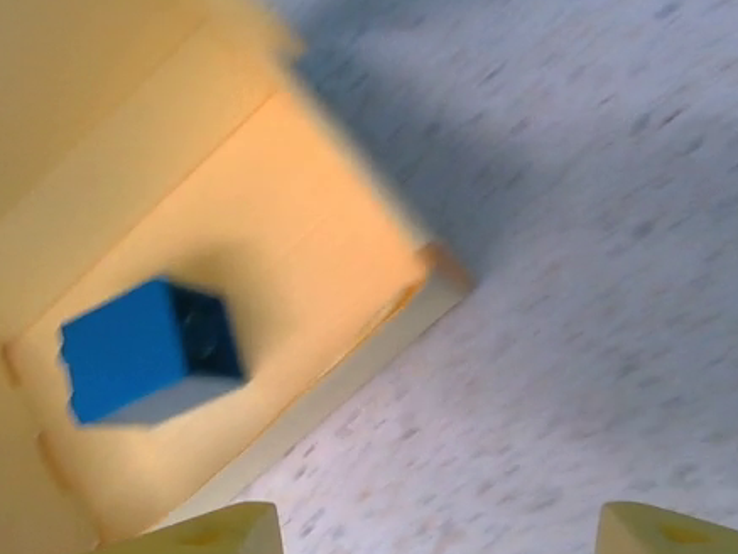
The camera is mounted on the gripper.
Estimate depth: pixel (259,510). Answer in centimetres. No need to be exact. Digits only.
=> 9
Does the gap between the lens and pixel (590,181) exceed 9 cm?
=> Yep
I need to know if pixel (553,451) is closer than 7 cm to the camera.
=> Nope
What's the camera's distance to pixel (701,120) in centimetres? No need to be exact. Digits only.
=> 18
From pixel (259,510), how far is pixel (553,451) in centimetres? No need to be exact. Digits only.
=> 11
